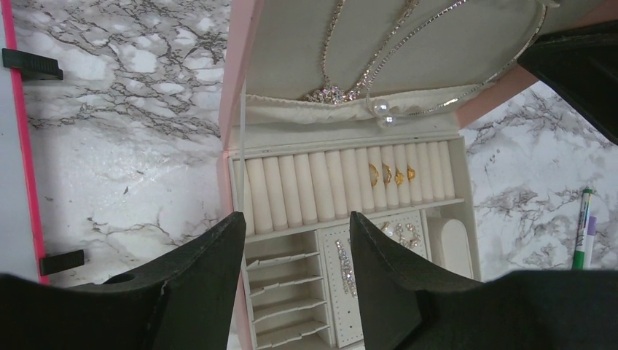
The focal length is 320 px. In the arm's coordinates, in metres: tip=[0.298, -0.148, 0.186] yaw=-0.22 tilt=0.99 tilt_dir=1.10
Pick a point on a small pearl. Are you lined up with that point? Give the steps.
Small pearl: at (380, 103)
Spot straight below the gripper: (254, 212)
Error right in the image ≈ 0.079 m
Error up in the image ≈ 0.078 m
Image right, in the arm's axes = (cos(yaw), sin(yaw)) = (cos(-0.22), sin(-0.22)) = (0.976, -0.218)
Image up, in the arm's axes = (-sin(yaw), cos(yaw)) = (0.218, 0.976)
Move = error right × image right + error up × image up = 0.079 × (0.976, -0.218) + 0.078 × (0.218, 0.976) = (0.094, 0.059) m
Target = tip + move = (0.298, -0.148) + (0.094, 0.059) = (0.392, -0.089) m
Length of the move = √(0.094² + 0.059²) = 0.111 m
Lined up (within 0.02 m)? 0.111 ≥ 0.02, so no
